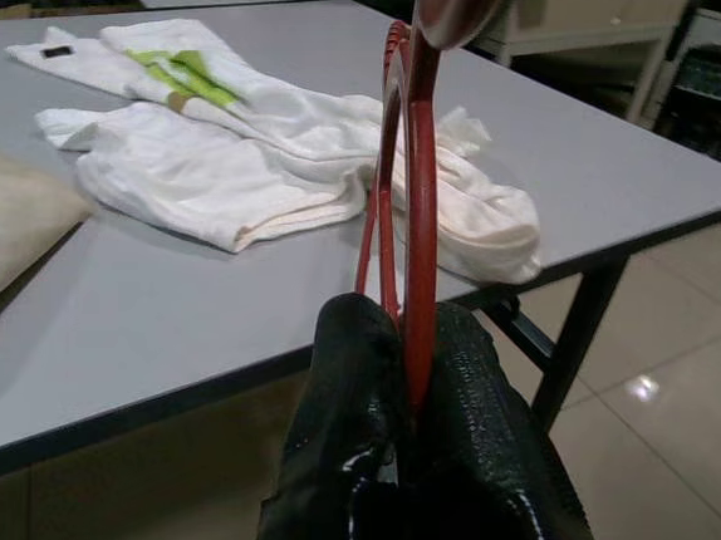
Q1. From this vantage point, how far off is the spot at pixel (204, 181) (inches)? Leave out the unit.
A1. 12.4

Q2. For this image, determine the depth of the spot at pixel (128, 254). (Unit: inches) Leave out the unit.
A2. 10.3

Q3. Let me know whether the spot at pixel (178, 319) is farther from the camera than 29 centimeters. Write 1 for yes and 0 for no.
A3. 0

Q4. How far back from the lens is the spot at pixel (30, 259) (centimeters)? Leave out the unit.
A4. 24.8

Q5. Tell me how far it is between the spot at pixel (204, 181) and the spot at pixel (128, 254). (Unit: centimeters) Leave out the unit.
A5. 7.4

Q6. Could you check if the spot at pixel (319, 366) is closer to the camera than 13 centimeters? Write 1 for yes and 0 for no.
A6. 1

